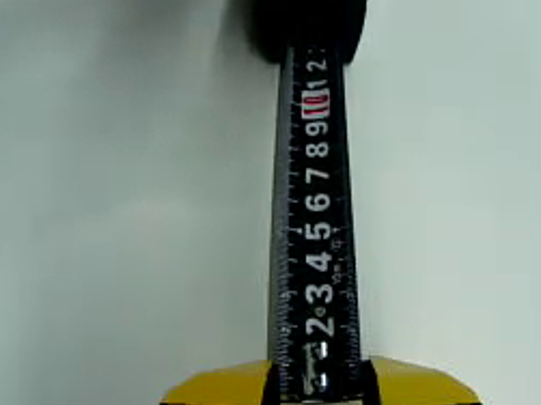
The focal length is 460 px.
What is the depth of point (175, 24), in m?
0.210
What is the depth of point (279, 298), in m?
0.123
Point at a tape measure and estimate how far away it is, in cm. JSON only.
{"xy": [315, 313], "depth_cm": 11.9}
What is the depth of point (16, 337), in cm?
12.9
